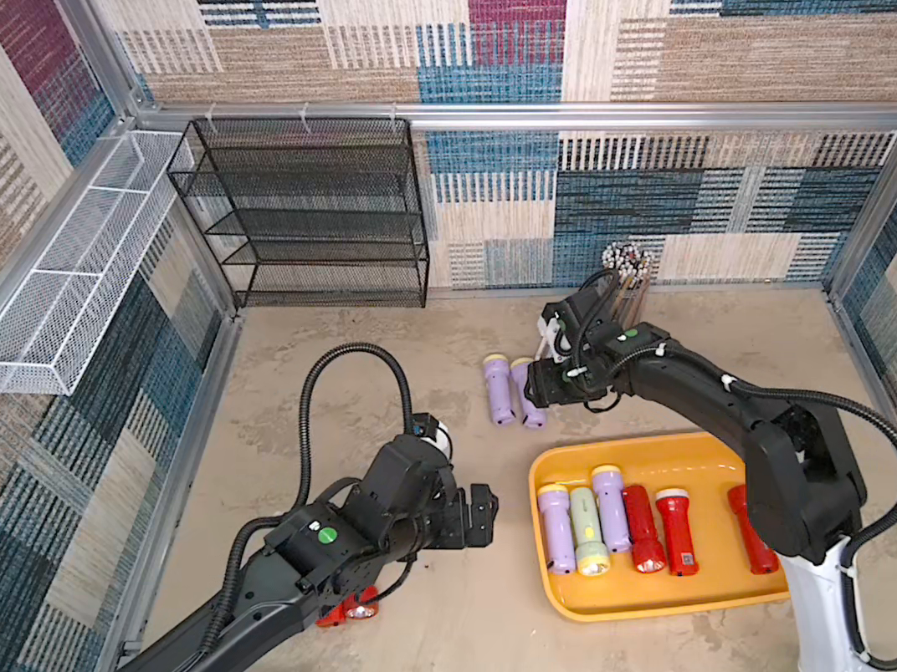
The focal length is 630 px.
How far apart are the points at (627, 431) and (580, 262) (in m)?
0.362
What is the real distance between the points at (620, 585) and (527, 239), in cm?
62.4
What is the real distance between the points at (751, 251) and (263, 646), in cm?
105.4
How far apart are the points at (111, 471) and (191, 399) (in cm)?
25.3
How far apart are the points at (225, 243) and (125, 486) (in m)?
0.459
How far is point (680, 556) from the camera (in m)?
0.865
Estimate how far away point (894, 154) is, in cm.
103.3
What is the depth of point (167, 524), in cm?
99.5
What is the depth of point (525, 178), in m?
1.077
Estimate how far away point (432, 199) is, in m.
1.109
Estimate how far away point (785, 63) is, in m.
0.921
